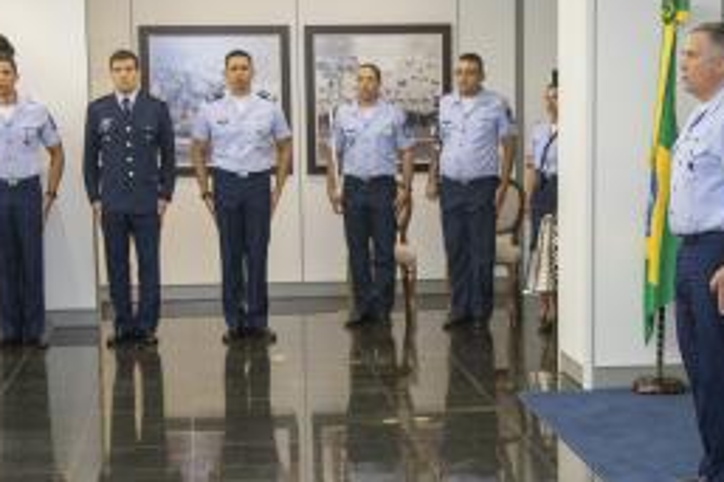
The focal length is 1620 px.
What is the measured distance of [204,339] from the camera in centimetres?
1126

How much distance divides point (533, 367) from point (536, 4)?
473 cm

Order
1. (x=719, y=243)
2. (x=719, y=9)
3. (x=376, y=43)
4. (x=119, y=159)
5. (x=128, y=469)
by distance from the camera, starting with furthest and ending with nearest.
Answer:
(x=376, y=43), (x=119, y=159), (x=719, y=9), (x=128, y=469), (x=719, y=243)

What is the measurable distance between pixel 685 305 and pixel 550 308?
16.1ft

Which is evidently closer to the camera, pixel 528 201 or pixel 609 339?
pixel 609 339

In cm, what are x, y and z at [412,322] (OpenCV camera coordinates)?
(36, 58, 1153)

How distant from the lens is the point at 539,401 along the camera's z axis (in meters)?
8.64

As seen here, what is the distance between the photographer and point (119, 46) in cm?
1336

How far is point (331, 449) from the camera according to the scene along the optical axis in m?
7.62

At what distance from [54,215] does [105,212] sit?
0.88m

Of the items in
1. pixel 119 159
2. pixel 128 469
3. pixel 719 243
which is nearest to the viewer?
pixel 719 243

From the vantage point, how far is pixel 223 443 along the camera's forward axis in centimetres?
780

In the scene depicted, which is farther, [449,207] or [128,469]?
[449,207]

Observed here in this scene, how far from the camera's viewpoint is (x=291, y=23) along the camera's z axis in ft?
44.1

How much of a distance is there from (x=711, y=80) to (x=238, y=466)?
275 cm

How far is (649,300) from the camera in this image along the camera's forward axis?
27.9ft

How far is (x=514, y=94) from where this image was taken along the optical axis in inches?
535

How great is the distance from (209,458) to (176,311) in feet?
17.8

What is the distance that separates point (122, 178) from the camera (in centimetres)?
1109

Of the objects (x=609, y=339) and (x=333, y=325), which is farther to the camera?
(x=333, y=325)

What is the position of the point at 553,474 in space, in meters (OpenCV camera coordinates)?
(0.84, 1.02, 7.01)

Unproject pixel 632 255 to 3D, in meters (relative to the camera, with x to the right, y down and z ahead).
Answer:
(1.52, 0.08, 9.05)

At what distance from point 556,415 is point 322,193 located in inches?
224
